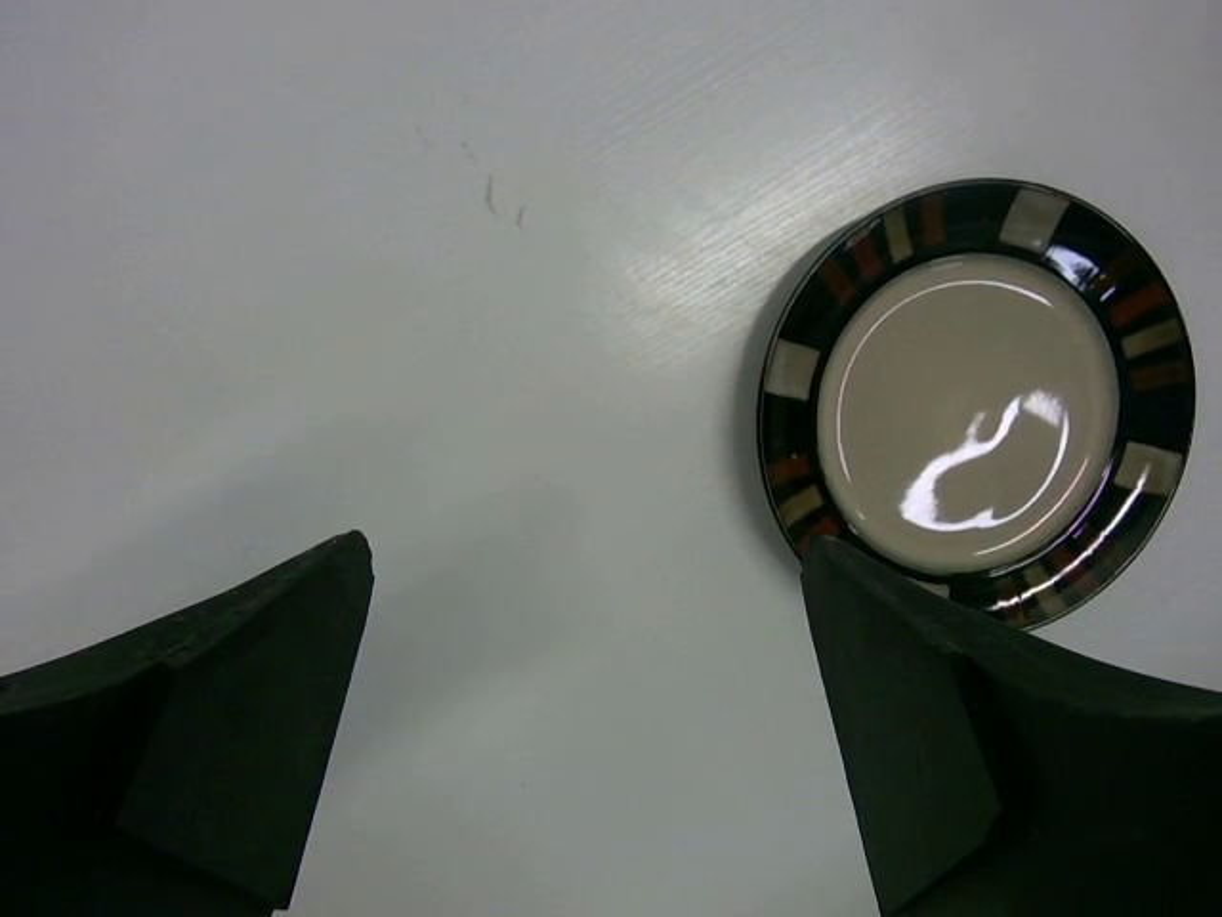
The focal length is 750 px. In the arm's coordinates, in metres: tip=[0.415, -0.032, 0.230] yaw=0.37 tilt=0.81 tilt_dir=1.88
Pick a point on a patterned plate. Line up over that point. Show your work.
Patterned plate: at (881, 383)
Going straight down, the gripper lands at: (576, 468)
Offset right in the picture ≈ 0.151 m
Offset up in the picture ≈ 0.040 m
Picture right, in the arm's axes = (cos(yaw), sin(yaw)) = (cos(0.37), sin(0.37)) = (0.932, 0.362)
Picture up, in the arm's axes = (-sin(yaw), cos(yaw)) = (-0.362, 0.932)
Move = offset right × picture right + offset up × picture up = 0.151 × (0.932, 0.362) + 0.040 × (-0.362, 0.932) = (0.126, 0.092) m
Target = tip + move = (0.415, -0.032) + (0.126, 0.092) = (0.541, 0.060) m
Length of the move = √(0.126² + 0.092²) = 0.156 m
Lined up before moving (within 0.02 m)? 0.156 ≥ 0.02, so no
